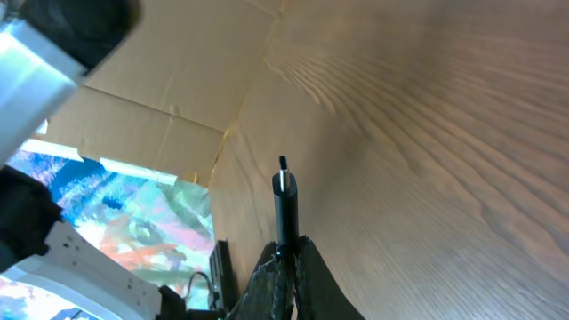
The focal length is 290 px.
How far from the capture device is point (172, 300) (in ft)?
1.501

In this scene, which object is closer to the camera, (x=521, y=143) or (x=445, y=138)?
(x=521, y=143)

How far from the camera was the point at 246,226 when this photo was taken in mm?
599

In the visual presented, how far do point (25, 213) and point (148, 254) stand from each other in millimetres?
857

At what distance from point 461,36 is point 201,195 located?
924 mm

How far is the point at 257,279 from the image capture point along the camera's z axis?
72 mm

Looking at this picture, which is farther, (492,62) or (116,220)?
(116,220)

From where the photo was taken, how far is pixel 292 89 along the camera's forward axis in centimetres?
58.8

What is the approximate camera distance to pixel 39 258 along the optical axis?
0.326 meters

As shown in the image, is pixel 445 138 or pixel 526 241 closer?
pixel 526 241

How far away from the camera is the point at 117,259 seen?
1070 millimetres

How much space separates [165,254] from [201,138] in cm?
51.4

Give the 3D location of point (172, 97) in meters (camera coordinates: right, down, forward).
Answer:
(-0.323, -0.181, 0.853)

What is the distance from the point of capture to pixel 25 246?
31.6 cm

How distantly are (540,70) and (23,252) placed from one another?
0.510 metres

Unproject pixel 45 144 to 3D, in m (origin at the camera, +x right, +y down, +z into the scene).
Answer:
(-0.680, -0.040, 0.822)

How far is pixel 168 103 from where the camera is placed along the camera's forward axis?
2.811ft
